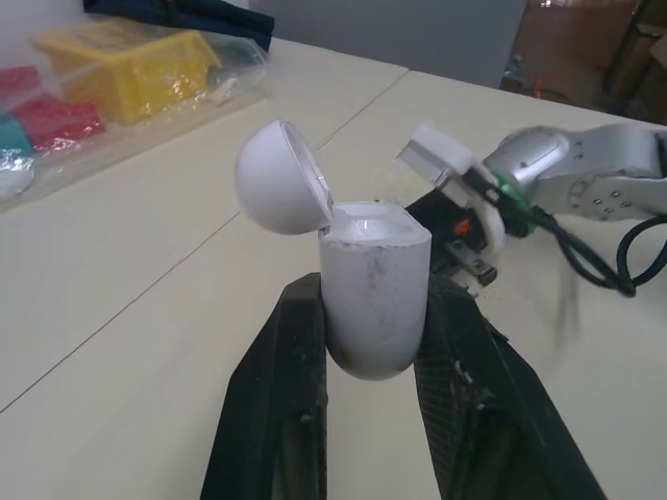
Measured from the camera, the white earbud case at (x=371, y=297) is 7.1 centimeters away.
Weighing the spot at (x=655, y=184) against the spot at (x=545, y=326) for camera distance, the nearer is the spot at (x=655, y=184).
From the white earbud case at (x=371, y=297) to the spot at (x=106, y=322) it is 25.4 centimeters.
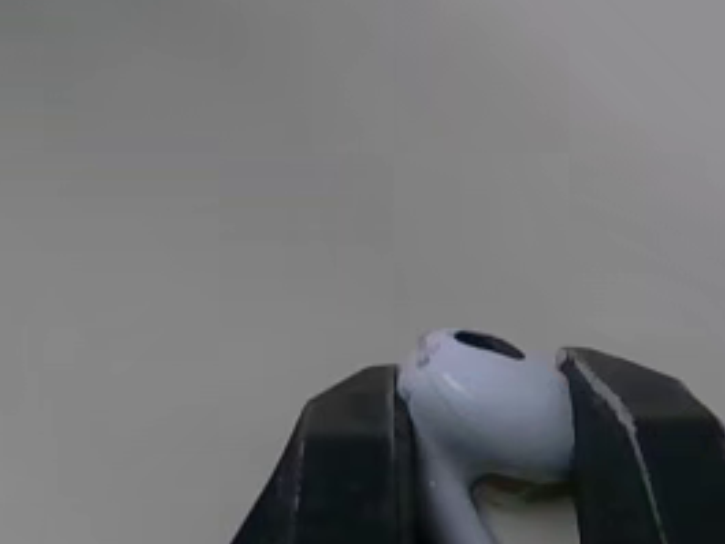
Measured from the camera, the white earbud at (x=488, y=460) is 9.3 centimeters away.
Weighing the spot at (x=554, y=378) against the spot at (x=291, y=509) for camera distance, the nearer is the spot at (x=291, y=509).
From the spot at (x=614, y=422) to the white earbud at (x=488, y=460) it is 1.5 centimeters.
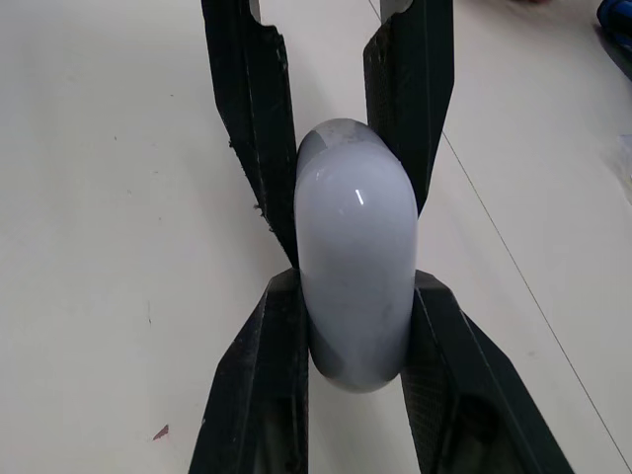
Measured from the camera, the spot at (x=615, y=36) is 42.3 centimeters away.
From the earbud case at (x=355, y=286) to the spot at (x=481, y=200) it is 23.9 centimeters.
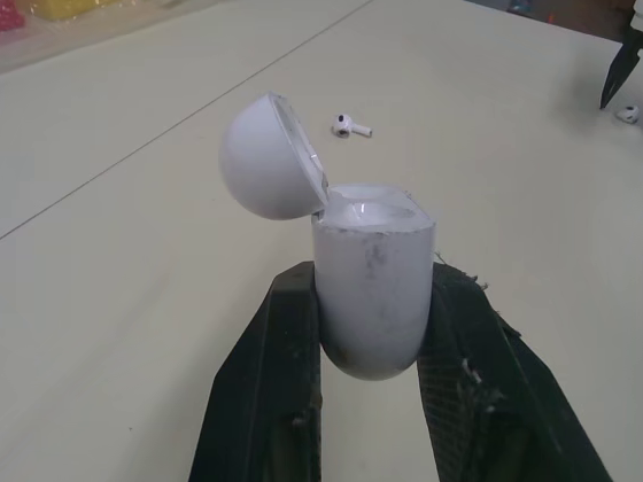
Measured from the camera, the spot at (x=610, y=156) is 37.4 centimeters away.
From the spot at (x=293, y=366) to the earbud case at (x=373, y=294) it is 1.7 centimeters.
